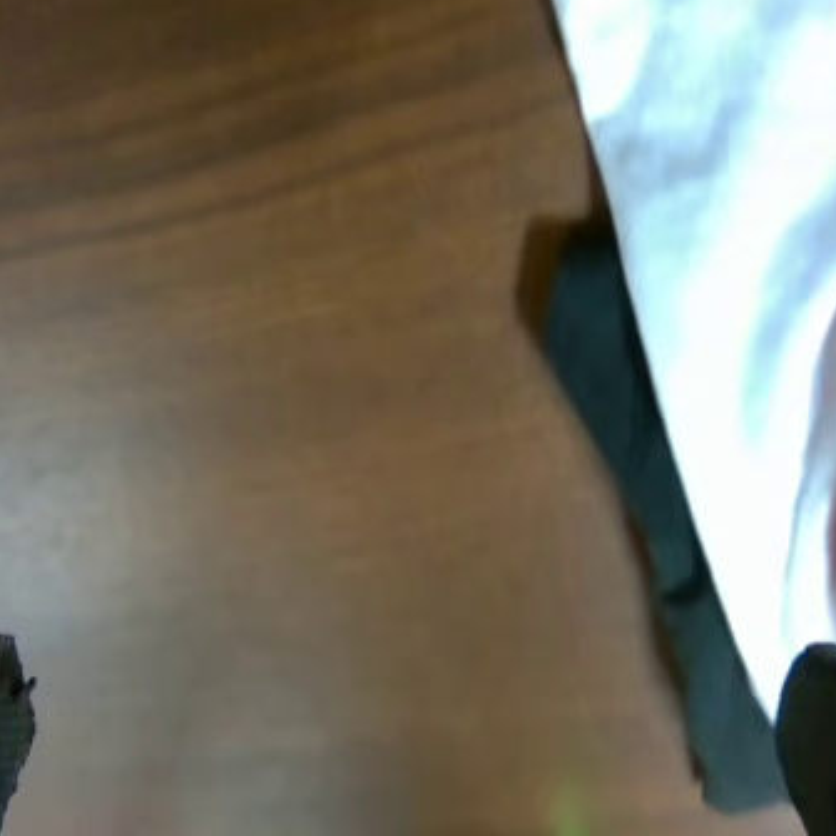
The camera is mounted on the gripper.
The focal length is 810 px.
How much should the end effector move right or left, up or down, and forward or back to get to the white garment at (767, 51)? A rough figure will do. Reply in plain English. 64 mm to the right, 66 mm up and 83 mm forward in the gripper frame.
